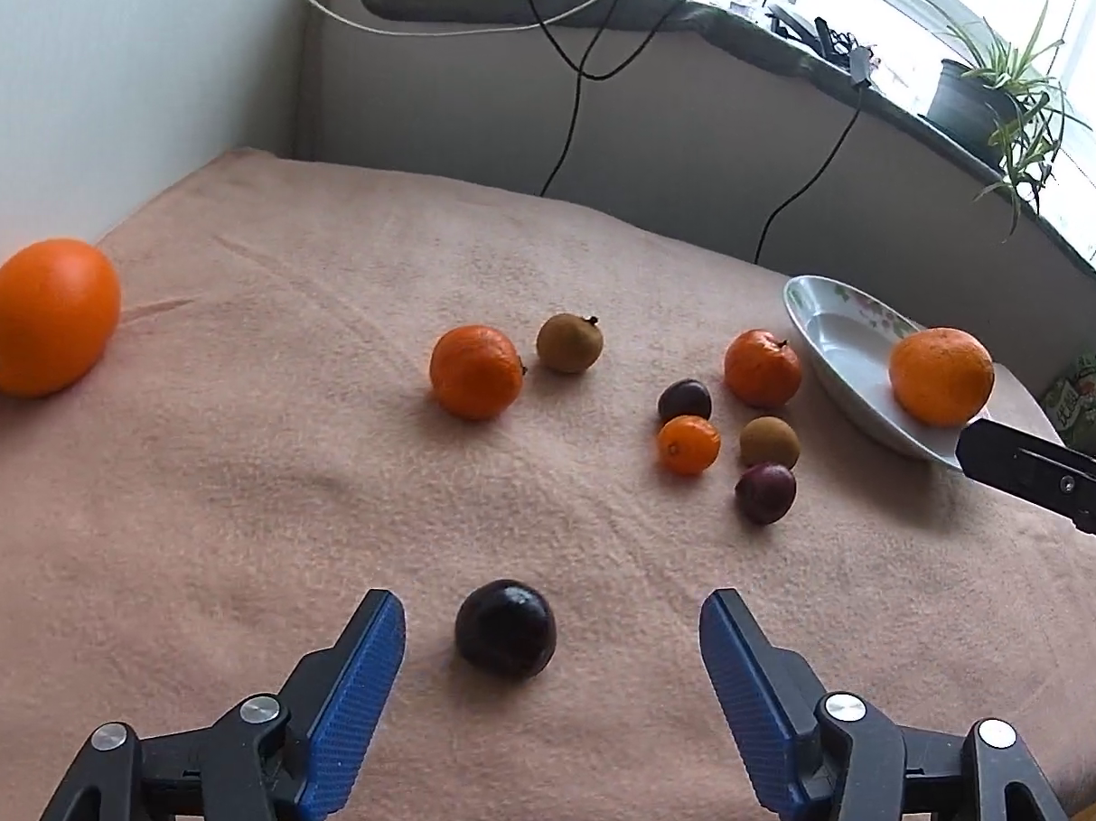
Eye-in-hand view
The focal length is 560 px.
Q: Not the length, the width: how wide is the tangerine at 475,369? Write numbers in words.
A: thirty-five millimetres
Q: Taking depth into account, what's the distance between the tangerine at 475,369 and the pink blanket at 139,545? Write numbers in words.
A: one hundred thirty-four millimetres
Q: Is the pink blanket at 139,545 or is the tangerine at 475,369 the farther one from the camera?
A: the tangerine
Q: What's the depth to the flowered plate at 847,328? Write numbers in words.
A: three hundred fifty millimetres
